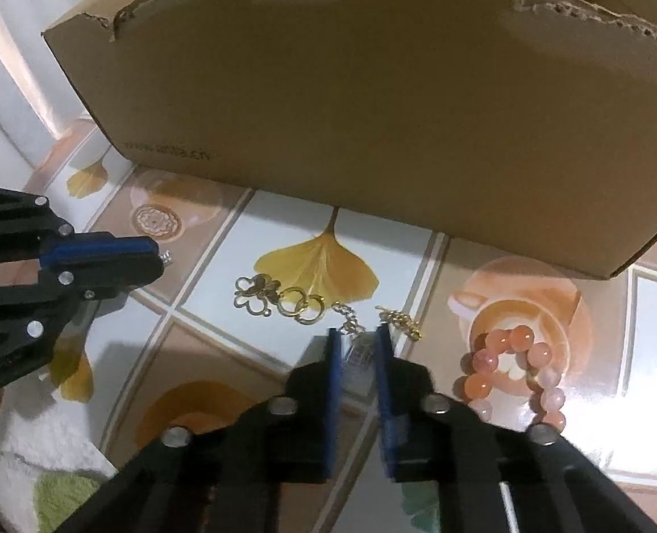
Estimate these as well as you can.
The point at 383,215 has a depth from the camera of 15.0 centimetres.
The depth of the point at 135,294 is 15.2 centimetres.
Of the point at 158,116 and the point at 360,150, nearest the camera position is the point at 360,150.
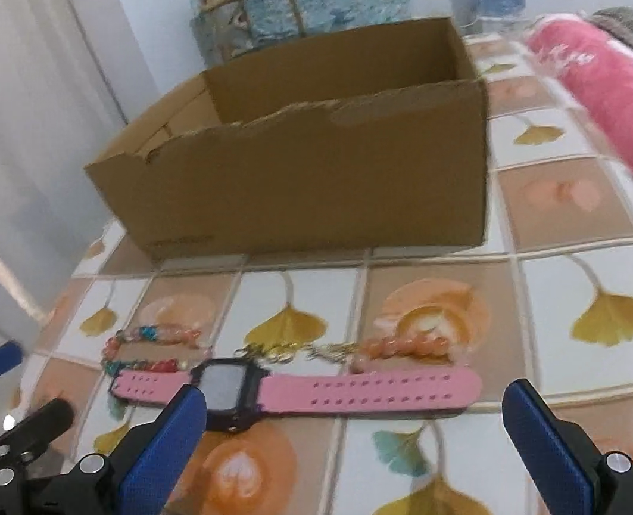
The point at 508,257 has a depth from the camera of 20.0 centimetres.
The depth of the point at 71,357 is 26.3 centimetres.
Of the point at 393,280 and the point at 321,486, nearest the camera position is the point at 321,486.
